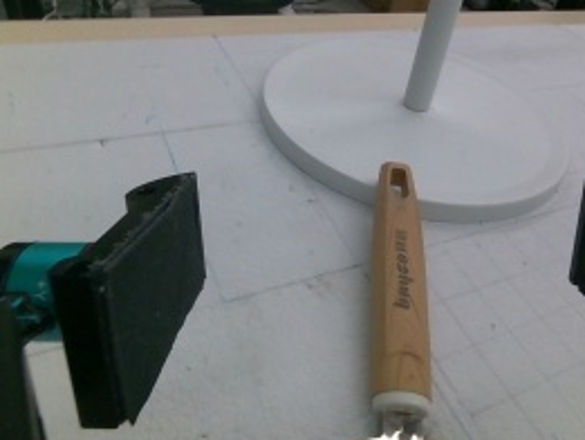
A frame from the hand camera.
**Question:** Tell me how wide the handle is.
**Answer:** about 2.0 centimetres

